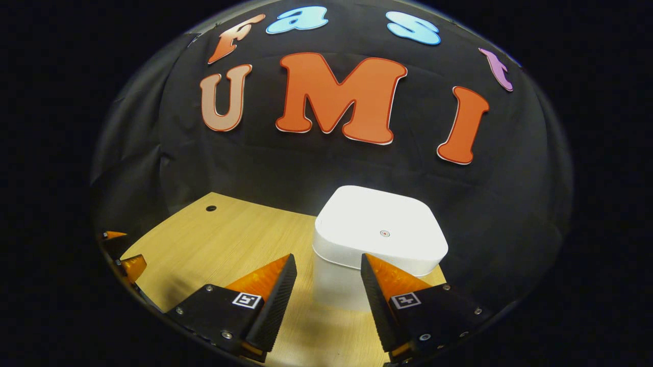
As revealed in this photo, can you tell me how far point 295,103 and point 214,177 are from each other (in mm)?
544

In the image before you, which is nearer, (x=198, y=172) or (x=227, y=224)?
(x=227, y=224)

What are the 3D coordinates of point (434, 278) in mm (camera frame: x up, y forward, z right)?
(-317, 359, 332)

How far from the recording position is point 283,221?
1.903ft

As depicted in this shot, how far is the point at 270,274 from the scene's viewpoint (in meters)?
0.10

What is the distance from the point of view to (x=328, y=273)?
8.01 inches

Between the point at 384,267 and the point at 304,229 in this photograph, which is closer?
the point at 384,267

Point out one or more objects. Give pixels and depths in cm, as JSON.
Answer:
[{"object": "white bin", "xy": [377, 251], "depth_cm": 16.5}]

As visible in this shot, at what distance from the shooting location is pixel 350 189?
0.33 m

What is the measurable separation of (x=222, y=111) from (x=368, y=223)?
2.014 ft

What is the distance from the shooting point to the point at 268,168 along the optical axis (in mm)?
559

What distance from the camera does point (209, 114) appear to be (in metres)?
0.45

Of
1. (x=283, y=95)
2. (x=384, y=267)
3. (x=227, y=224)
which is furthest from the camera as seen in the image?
(x=227, y=224)

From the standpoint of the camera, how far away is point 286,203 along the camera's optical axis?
0.64 meters

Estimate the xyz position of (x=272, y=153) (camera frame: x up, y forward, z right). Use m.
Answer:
(0.133, 0.518, -0.186)

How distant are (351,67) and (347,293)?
560 mm

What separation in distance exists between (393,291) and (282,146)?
509 millimetres

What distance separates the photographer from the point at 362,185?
0.53 meters
